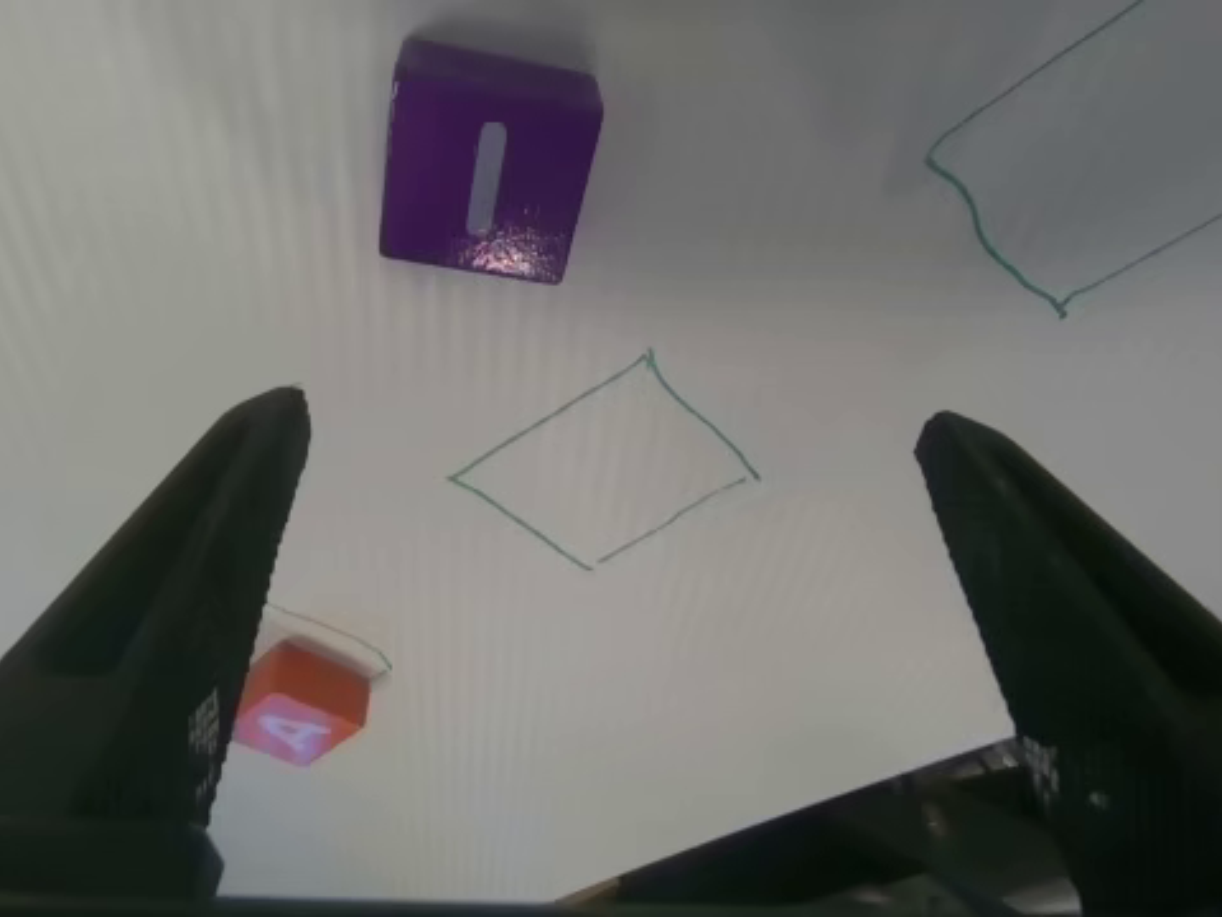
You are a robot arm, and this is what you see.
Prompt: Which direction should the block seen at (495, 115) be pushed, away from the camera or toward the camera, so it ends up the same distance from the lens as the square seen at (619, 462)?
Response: Away from the camera.

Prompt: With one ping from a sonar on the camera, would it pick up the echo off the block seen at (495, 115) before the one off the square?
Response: Yes.

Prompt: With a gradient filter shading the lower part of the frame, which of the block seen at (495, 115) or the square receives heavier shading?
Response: The square.

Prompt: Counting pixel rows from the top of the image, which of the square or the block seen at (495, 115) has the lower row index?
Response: The block.

